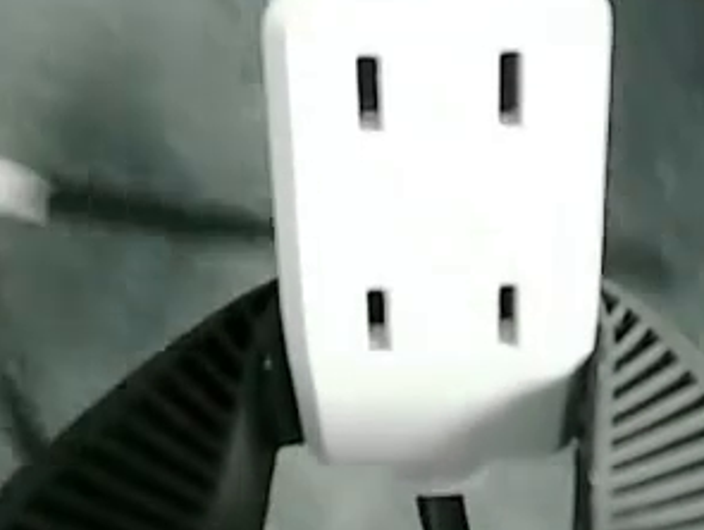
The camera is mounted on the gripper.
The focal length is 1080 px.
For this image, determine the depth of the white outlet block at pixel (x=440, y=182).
10.3 centimetres.
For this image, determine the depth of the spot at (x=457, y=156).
10.2 centimetres.
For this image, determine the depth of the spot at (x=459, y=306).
11.0 centimetres.
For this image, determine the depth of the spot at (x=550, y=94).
9.9 centimetres.
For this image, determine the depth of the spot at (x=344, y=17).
9.6 centimetres.
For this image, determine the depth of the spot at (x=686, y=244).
21.2 centimetres.
